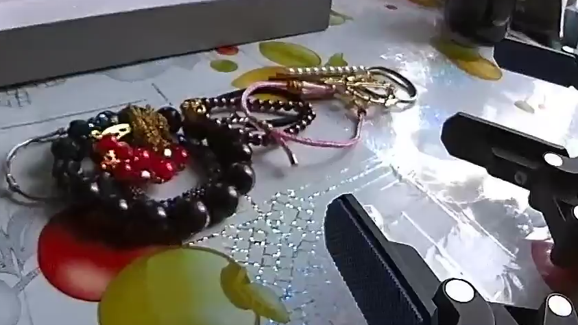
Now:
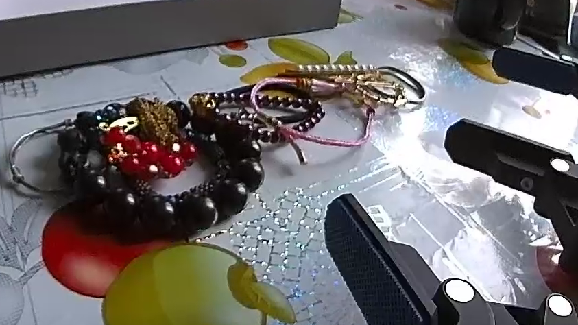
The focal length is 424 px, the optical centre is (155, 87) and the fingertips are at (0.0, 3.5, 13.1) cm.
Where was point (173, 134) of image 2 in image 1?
[165, 140]
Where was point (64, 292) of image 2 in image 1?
[60, 297]
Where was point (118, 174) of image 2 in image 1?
[111, 180]
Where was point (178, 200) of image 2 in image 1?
[170, 205]
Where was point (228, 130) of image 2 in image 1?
[219, 134]
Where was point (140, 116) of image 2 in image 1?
[132, 123]
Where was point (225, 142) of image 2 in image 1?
[217, 147]
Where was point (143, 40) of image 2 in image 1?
[135, 48]
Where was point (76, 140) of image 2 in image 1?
[69, 148]
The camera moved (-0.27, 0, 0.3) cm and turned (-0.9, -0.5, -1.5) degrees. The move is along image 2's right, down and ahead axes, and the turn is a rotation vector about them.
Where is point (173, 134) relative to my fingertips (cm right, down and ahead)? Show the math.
In image 1: (165, 140)
Lens distortion: small
Corrected for the turn = (165, 140) rotated by (0.9, 0.5, 1.5) degrees = (167, 134)
Shift in x = 167 − 173 = -6 px, too small to triangulate
Depth by eye ≈ 19.2 cm
Right of the camera = (x − centre x) × depth / focal length = (173 − 155) × 19.2 / 424 = 0.8 cm
Down from the camera = (y − centre y) × depth / focal length = (134 − 87) × 19.2 / 424 = 2.1 cm
From the fingertips = (right, down, depth) − fingertips = (0.8, 2.1, 19.2) − (0.0, 3.5, 13.1) = (0.8, -1.4, 6.1) cm
Between the fingers? no
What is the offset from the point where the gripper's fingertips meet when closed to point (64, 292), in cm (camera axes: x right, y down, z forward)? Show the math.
In image 1: (60, 297)
Lens distortion: too large to triangulate
Depth by eye ≈ 12.9 cm
Right of the camera ≈ -3.1 cm
Down from the camera ≈ 6.9 cm
From the fingertips = (right, down, depth) − fingertips = (-3.1, 6.9, 12.9) − (0.0, 3.5, 13.1) = (-3.1, 3.4, -0.2) cm
Between the fingers? no
